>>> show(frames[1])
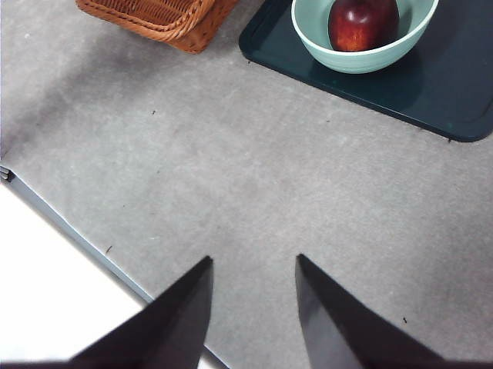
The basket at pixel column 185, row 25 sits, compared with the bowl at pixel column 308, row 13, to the left in the photo.
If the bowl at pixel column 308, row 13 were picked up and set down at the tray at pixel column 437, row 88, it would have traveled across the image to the right.
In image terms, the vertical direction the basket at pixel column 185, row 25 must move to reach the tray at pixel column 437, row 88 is down.
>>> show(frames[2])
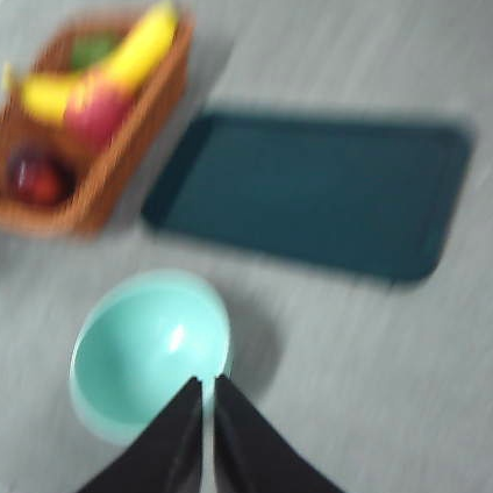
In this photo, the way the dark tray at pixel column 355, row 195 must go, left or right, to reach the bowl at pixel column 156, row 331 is left.
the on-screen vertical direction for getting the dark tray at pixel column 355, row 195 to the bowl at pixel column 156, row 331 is down
